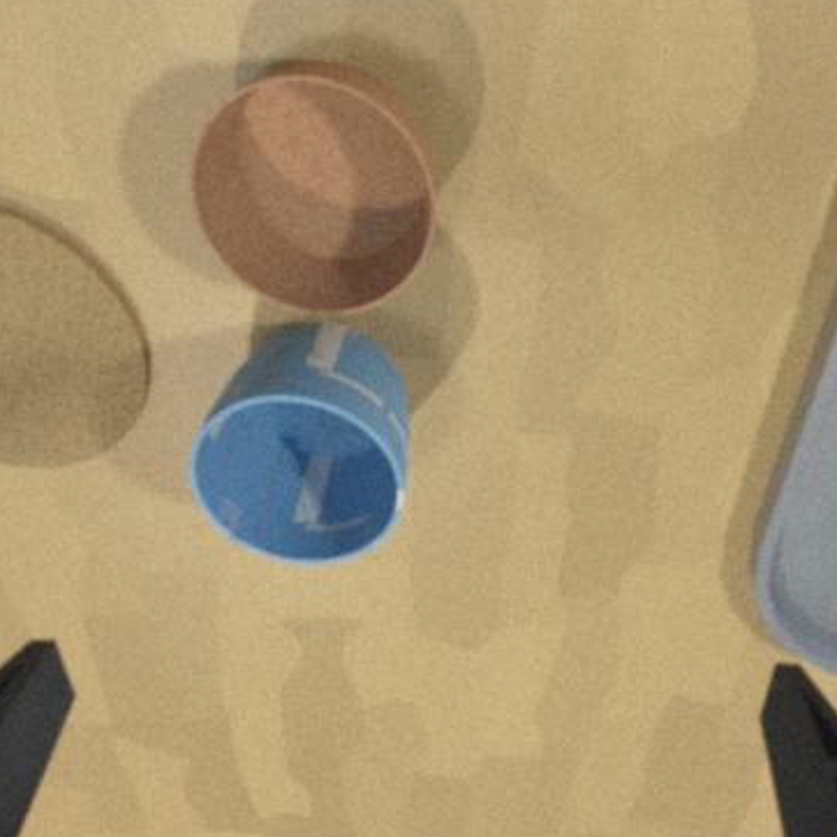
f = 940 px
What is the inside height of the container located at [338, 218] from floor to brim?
roughly 2.4 cm
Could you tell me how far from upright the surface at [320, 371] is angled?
roughly 3°
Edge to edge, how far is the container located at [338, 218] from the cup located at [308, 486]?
roughly 1.3 cm
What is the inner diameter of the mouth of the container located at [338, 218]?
roughly 5.4 cm
